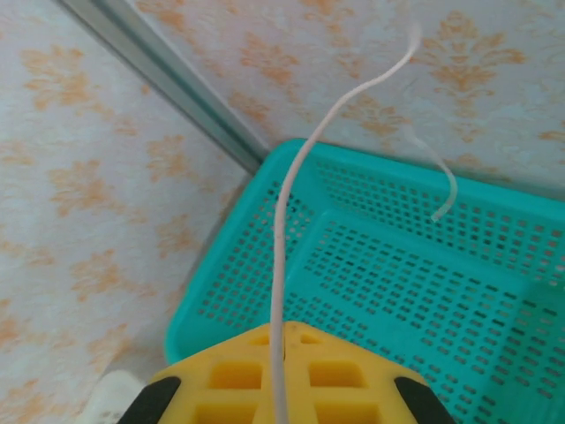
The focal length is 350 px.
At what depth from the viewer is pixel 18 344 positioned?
0.316 m

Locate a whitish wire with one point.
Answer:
(282, 221)

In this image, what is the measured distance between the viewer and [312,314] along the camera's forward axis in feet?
1.294

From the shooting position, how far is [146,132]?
1.169 feet

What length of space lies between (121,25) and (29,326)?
283mm

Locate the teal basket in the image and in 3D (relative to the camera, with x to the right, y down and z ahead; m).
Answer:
[238,257], at (-0.051, 0.053, 0.376)

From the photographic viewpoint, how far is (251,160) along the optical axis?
45.3cm

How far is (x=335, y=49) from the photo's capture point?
0.220 meters

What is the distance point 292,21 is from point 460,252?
10.16 inches

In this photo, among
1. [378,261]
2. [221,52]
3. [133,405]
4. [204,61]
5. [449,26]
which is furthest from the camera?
[378,261]

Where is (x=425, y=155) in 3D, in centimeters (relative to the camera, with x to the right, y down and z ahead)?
(11.7, -4.5, 28.7)

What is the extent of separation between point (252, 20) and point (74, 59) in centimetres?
16.8

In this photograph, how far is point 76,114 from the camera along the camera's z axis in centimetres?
30.3

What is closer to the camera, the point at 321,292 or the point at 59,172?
the point at 59,172

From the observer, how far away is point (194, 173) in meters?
0.417

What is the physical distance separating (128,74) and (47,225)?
0.158m

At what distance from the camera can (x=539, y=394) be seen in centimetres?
27.2

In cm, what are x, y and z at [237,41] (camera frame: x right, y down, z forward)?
(-3.8, -12.8, 26.3)

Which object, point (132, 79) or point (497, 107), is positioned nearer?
point (497, 107)
